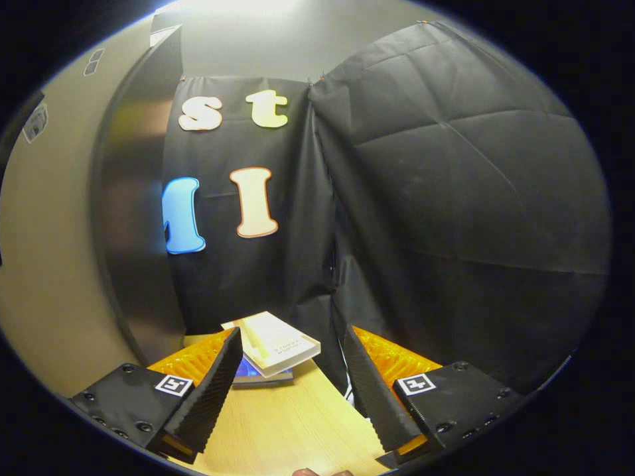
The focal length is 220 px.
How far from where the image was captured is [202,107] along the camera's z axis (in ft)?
2.144

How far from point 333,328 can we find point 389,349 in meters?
0.882

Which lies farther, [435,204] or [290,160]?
[290,160]

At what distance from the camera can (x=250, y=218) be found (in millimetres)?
790

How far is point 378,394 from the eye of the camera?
0.215ft

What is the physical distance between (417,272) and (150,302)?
67.1 cm

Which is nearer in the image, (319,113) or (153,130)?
(153,130)

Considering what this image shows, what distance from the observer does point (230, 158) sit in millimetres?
739

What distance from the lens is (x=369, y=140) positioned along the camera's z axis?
0.614m

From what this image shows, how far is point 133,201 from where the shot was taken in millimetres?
274

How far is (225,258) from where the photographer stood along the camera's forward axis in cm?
74.3

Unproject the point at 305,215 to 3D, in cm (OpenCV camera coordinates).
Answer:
(-5.0, -10.8, 89.5)

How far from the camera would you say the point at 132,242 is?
0.265m

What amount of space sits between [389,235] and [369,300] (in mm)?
332

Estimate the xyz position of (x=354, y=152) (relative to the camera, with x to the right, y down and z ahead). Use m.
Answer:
(0.140, -0.345, 0.696)

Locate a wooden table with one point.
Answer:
(279, 430)

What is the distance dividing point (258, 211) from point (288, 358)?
0.609 meters

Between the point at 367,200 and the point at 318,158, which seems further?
the point at 318,158
